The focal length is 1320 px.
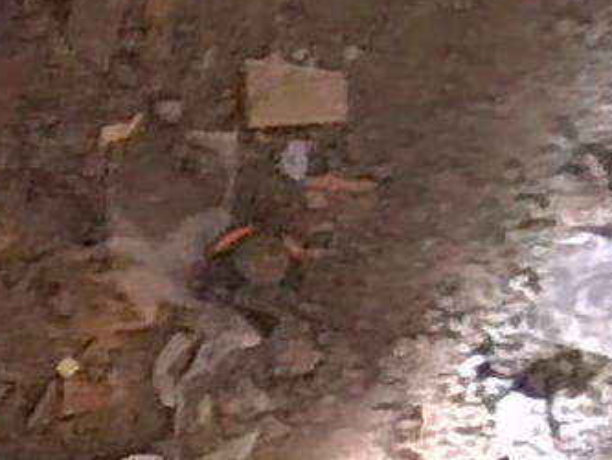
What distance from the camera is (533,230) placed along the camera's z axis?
1.22 m

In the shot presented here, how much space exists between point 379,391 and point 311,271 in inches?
4.81

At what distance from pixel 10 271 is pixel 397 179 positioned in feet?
1.16

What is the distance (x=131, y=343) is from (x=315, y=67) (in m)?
0.30

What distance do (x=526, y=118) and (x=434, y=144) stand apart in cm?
8.8

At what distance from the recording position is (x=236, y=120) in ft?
3.88

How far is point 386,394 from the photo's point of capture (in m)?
1.19

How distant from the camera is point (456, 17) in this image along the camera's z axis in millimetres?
1235

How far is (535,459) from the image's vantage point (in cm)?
119.5

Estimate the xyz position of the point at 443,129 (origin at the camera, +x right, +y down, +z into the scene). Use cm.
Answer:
(12.1, -8.9, 122.3)

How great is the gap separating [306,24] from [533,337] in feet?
1.12

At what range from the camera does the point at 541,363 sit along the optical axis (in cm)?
120.4

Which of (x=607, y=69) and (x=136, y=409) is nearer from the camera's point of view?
(x=136, y=409)

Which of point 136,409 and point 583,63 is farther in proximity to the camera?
point 583,63

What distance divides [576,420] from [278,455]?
0.26 meters

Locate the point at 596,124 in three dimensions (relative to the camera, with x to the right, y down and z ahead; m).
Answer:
(0.256, -0.094, 1.246)

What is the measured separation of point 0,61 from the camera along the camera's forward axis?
1125 mm

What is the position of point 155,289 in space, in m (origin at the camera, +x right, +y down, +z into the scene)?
(-0.132, 0.052, 1.154)

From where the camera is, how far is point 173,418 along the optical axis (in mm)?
1143

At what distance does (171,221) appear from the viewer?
1164 mm
